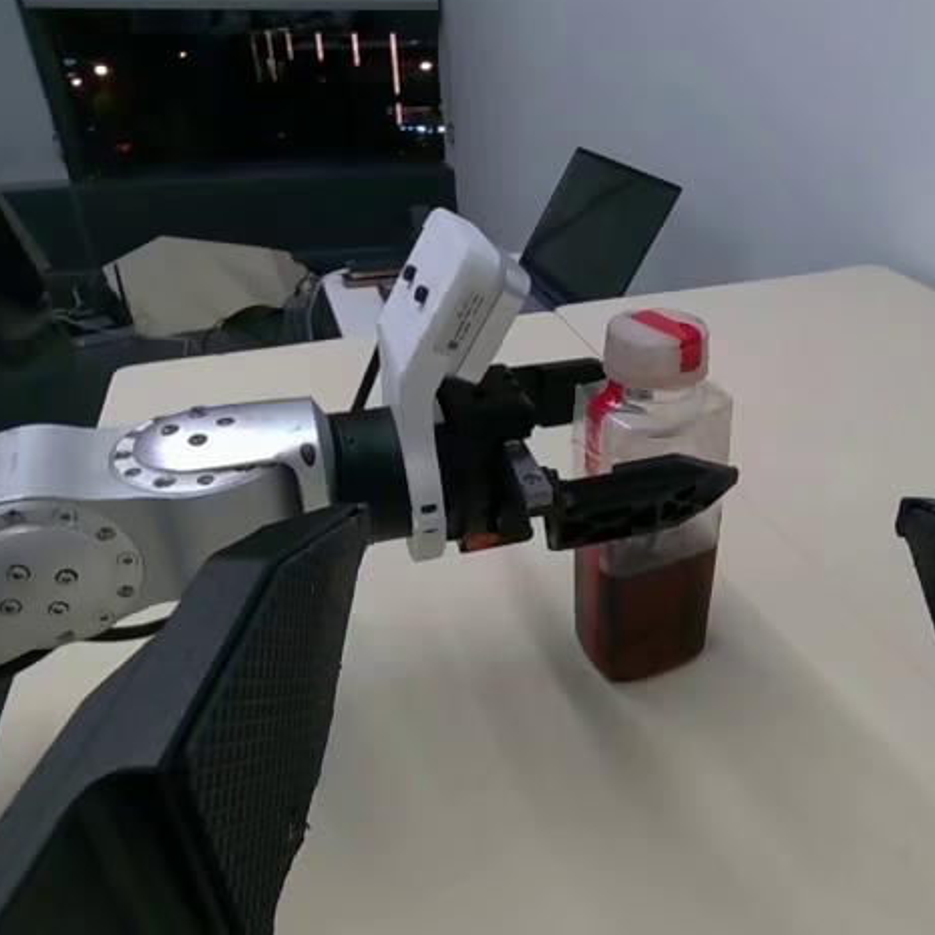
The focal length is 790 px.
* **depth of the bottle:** 30.5 cm
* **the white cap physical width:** 3.4 cm
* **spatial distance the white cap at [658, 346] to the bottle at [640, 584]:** 9.7 cm
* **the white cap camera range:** 25.9 cm
